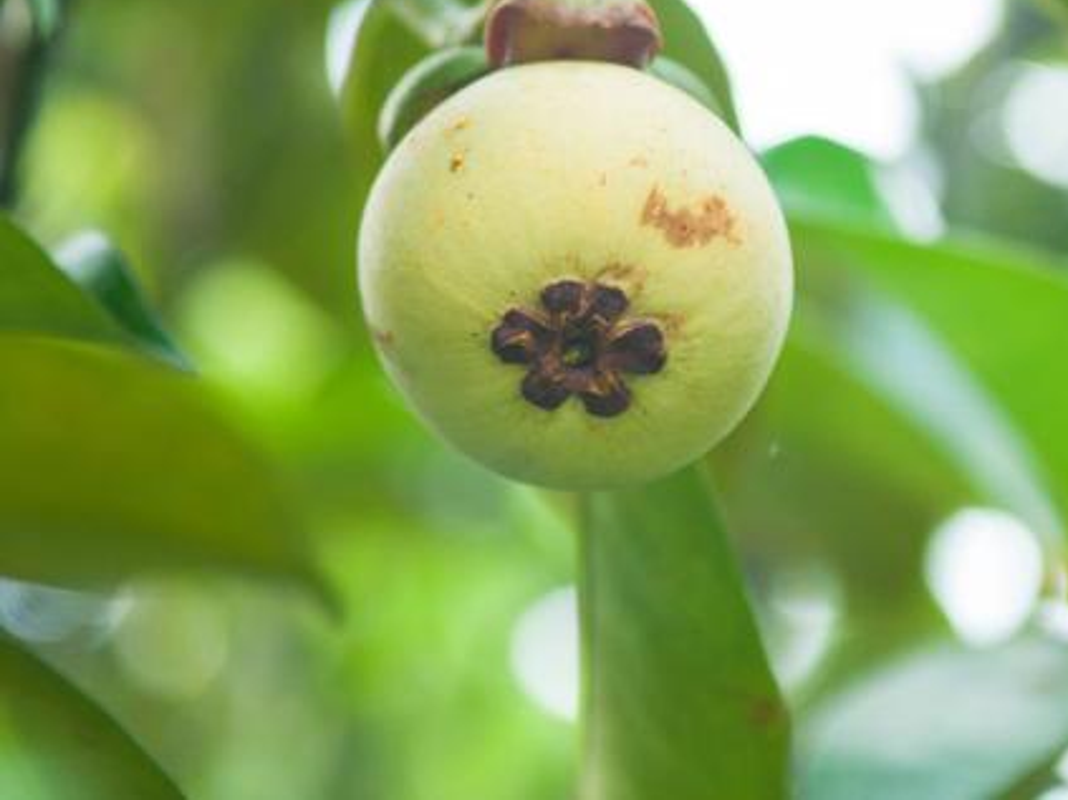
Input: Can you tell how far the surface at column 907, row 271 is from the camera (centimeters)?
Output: I'd say 66.6cm.
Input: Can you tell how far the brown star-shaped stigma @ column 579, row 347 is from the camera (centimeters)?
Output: I'd say 41.4cm.
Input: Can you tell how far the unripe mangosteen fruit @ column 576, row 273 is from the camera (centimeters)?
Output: I'd say 41.6cm.
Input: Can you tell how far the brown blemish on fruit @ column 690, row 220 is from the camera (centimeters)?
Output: I'd say 41.5cm.
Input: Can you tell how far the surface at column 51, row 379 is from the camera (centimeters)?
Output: I'd say 51.4cm.
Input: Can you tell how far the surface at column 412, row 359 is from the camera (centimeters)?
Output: I'd say 42.4cm.
